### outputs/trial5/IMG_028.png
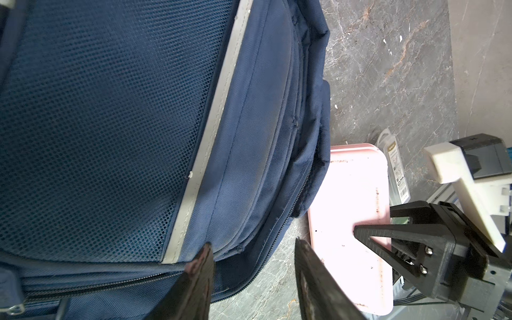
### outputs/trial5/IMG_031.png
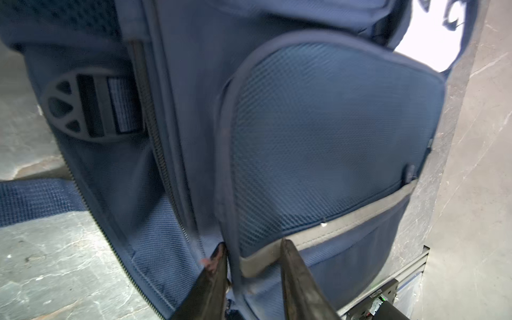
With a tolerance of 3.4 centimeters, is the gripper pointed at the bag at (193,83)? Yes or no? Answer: no
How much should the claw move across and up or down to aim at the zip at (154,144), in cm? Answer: left: 4.6 centimeters; up: 5.4 centimeters
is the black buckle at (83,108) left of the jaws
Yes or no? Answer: yes
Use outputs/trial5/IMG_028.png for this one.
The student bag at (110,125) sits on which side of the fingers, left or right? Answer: left
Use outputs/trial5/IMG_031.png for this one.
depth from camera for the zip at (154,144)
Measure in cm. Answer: 8.4 centimeters
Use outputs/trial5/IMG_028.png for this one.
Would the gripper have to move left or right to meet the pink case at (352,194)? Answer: right
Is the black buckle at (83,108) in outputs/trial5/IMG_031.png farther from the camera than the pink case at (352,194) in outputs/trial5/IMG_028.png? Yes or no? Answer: no
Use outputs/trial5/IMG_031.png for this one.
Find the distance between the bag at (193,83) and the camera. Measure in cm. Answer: 7.9 centimeters
